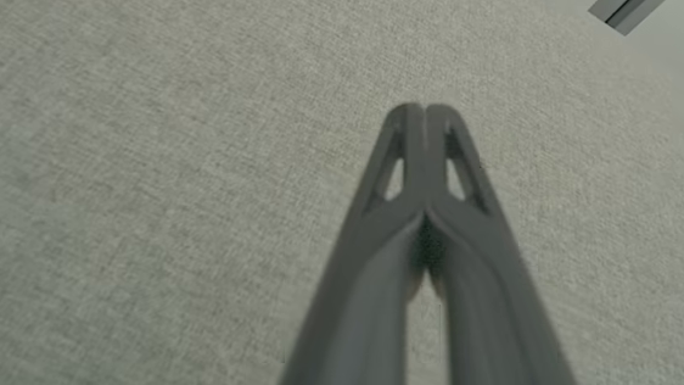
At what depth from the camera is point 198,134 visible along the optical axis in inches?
7.57

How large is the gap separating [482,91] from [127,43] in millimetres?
147

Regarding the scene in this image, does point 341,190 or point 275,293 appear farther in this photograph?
point 341,190

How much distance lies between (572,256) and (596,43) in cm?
20.2

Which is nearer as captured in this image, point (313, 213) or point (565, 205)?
point (313, 213)

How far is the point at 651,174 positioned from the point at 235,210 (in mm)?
216

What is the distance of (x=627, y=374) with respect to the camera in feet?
0.70

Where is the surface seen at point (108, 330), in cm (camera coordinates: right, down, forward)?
(-5.3, 3.1, 15.6)

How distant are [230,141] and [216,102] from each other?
0.01 m

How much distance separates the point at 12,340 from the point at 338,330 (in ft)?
0.35

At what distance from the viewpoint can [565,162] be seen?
0.859 ft

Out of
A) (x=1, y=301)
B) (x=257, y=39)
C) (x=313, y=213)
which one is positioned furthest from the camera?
(x=257, y=39)

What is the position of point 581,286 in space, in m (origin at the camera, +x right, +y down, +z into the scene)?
(0.089, 0.036, 0.223)

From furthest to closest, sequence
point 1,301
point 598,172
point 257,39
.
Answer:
point 598,172 > point 257,39 > point 1,301

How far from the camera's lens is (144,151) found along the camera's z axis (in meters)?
0.18

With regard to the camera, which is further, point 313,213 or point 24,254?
point 313,213

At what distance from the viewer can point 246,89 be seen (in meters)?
0.21

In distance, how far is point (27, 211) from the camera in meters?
0.16

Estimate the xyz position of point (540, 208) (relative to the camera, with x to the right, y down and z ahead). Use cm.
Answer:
(7.9, 0.7, 23.5)

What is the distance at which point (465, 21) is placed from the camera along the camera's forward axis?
0.30 m

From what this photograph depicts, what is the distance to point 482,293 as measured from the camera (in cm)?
7.0

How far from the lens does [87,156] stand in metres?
0.17

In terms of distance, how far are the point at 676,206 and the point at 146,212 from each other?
0.24 meters
